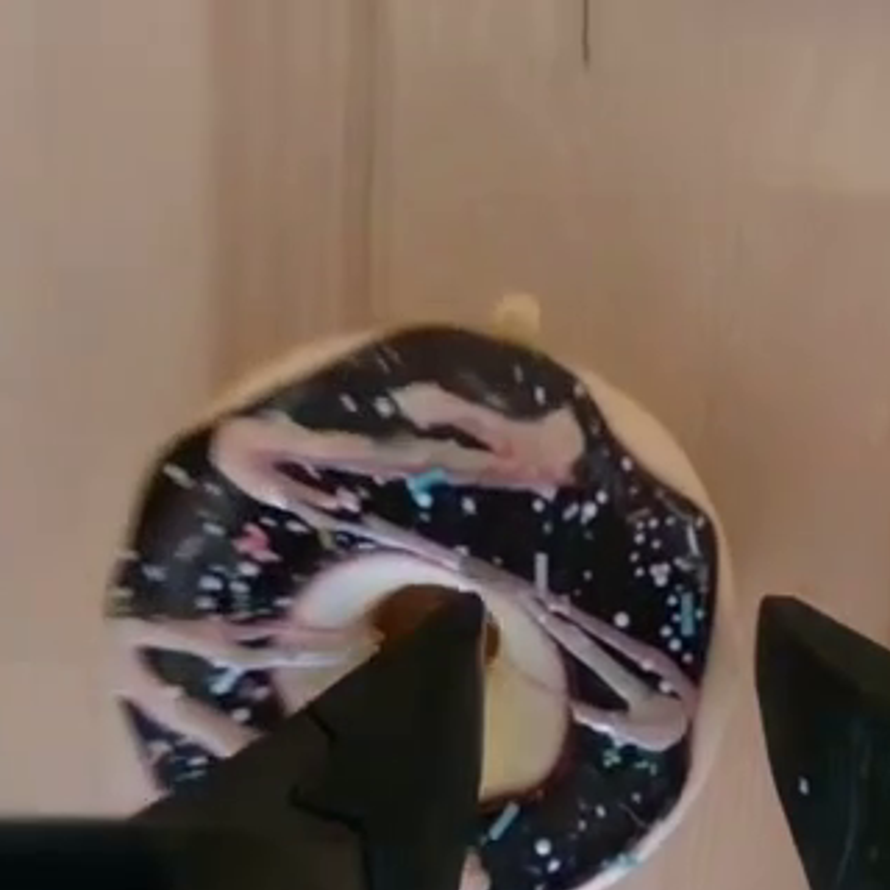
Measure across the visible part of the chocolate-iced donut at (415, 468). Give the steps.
Real size: about 7.3 cm
Opposite edges: (148, 479), (693, 724)
Size in pixels = sqrt((693 - 148)^2 + (724 - 479)^2) = 598 px
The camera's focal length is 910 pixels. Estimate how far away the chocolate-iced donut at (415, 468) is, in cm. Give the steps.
Distance from the camera = focal length * real size / size in pixels = 910 * 7.3 / 598 = 11.1 cm
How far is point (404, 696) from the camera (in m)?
0.075
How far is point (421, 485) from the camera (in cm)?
10.4
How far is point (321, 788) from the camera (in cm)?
6.1
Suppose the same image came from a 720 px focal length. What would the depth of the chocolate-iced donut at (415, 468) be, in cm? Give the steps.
Distance from the camera = focal length * real size / size in pixels = 720 * 7.3 / 598 = 8.8 cm
